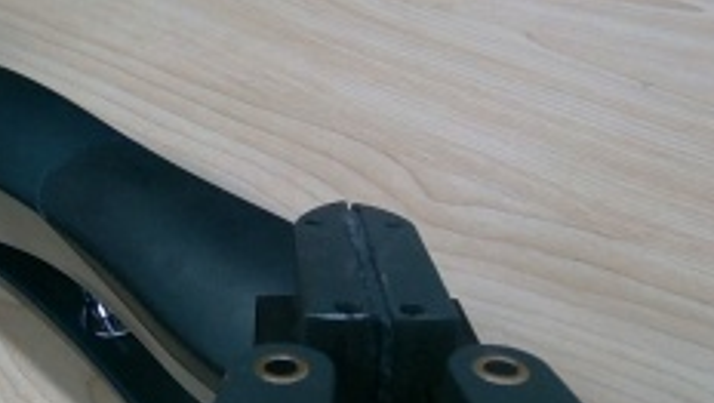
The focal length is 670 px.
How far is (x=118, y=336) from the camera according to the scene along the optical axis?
0.185 metres

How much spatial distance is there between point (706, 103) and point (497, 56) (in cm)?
8.1

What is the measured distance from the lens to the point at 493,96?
0.907ft

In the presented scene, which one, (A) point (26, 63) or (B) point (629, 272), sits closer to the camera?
(B) point (629, 272)

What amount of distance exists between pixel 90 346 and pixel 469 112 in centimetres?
16.7

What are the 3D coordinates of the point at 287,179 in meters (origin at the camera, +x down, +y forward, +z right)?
(-0.008, 0.252, -0.027)

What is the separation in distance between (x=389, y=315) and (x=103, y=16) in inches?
13.24

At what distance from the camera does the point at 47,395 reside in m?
0.191

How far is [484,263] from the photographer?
0.708 ft

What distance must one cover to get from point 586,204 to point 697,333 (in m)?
0.055

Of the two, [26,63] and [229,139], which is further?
[26,63]

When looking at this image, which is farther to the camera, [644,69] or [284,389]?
[644,69]

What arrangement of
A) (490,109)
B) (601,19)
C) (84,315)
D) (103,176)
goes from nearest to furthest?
(103,176) < (84,315) < (490,109) < (601,19)

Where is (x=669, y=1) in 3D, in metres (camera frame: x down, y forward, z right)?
(-0.089, 0.315, 0.138)

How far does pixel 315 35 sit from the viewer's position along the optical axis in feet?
1.059

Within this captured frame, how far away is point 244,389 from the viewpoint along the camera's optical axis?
6.4 cm

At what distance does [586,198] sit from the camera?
9.16 inches

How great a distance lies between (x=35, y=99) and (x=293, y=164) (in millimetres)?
97

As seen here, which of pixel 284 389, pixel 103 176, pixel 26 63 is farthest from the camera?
pixel 26 63

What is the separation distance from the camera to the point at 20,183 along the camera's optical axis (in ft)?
0.557

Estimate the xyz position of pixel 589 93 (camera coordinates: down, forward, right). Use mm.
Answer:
(-42, 273, 90)

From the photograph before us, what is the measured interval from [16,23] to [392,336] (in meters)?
0.370

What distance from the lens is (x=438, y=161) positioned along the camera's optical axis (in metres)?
0.251
